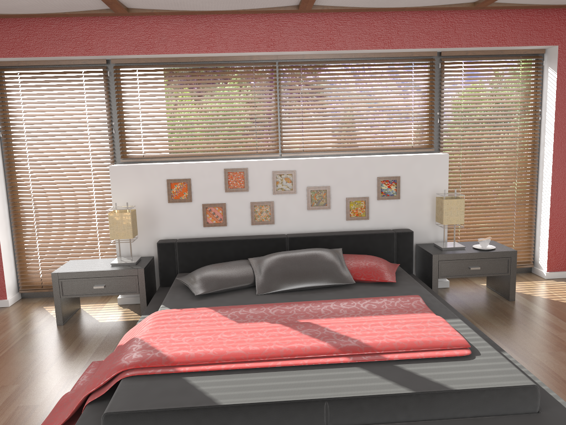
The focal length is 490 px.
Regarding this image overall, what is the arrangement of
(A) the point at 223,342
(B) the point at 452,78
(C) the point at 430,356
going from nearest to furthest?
(C) the point at 430,356, (A) the point at 223,342, (B) the point at 452,78

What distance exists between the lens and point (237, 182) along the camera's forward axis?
4173 millimetres

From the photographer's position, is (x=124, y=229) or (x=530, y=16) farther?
(x=530, y=16)

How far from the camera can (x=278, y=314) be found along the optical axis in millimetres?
2953

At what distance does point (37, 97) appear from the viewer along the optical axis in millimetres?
4241

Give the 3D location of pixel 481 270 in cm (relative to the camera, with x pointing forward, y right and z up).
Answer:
(398, 161, -47)

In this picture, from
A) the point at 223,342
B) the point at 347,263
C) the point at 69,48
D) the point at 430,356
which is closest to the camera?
the point at 430,356

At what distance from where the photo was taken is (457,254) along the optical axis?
12.9 feet

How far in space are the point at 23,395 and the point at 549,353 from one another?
10.3 ft

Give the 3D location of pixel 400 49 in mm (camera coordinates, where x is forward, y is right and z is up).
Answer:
(4215, 1010, 1400)

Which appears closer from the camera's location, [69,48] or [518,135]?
[69,48]

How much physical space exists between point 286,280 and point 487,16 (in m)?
2.87

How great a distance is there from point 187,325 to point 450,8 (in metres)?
3.15

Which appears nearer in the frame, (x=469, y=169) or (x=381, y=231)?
(x=381, y=231)

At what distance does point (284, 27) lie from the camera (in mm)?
4106

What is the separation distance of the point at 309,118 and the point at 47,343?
2.77 metres

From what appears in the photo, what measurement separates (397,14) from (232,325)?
9.72 feet

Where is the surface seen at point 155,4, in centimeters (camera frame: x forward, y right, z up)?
(353, -92, 149)

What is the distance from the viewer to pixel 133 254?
4.21 metres

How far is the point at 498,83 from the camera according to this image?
453cm

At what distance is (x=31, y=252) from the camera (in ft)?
14.7

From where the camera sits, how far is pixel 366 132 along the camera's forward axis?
176 inches

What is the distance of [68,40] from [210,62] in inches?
45.7
